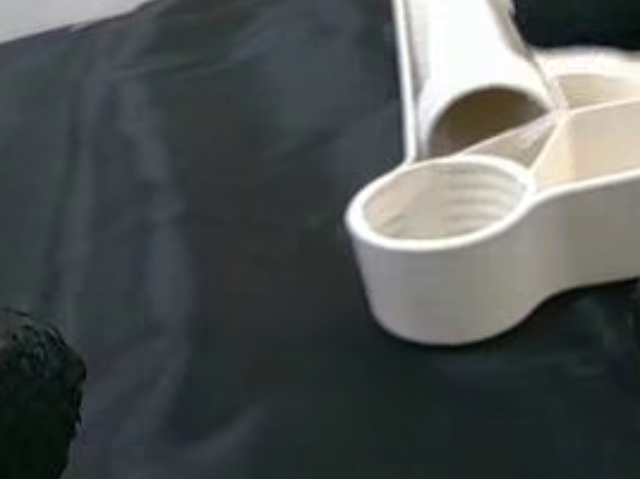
Work out how far the point at <39, 463> is from the camera's viewpoint. Use mm. Roughly is fine. Answer in JSON.

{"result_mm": 91}

Which is further into the scene, the point at <595, 463> or the point at <209, 144>? Answer in JSON.

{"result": "point at <209, 144>"}

The point at <355, 135> is it farther from camera than the point at <228, 32>? Answer in JSON.

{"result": false}

Tell me the distance from the camera to the point at <547, 382>. Use mm. Roughly is fine. Answer in JSON.

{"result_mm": 250}

Is the camera more than 200 millimeters away from the point at <557, 116>? Answer in JSON.

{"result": true}

Say how far the point at <355, 135> is from the point at <595, 463>. Use mm. Roughly is fine. Answer in JSON.

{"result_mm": 226}

I want to know how far the point at <557, 116> is from the point at <547, 382>. Use mm. Roughly is fine. Answer in JSON.

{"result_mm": 90}

